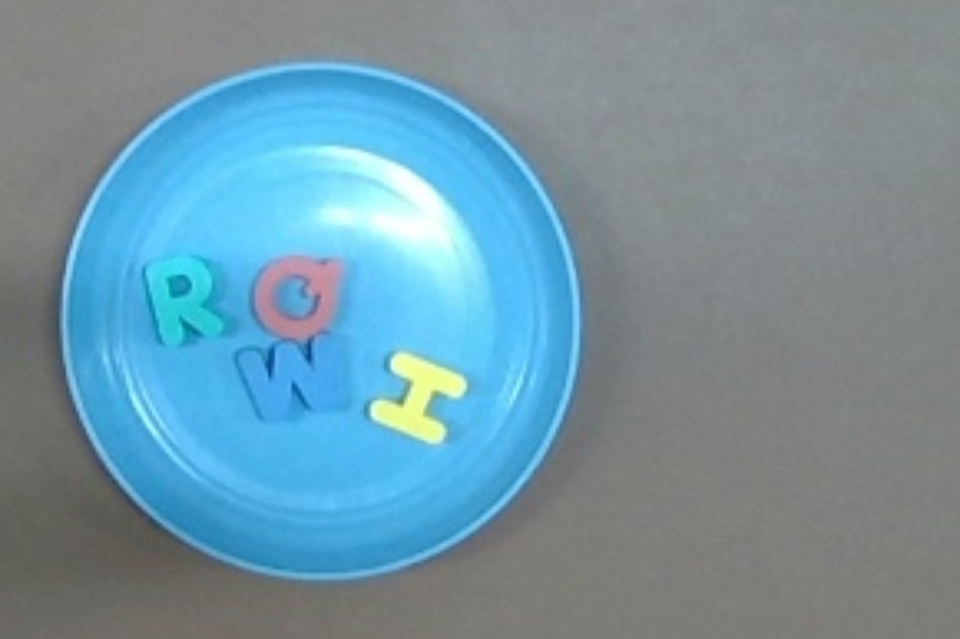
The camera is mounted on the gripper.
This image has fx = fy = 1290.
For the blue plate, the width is 19.6 centimeters.
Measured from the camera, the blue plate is 50.0 centimeters away.
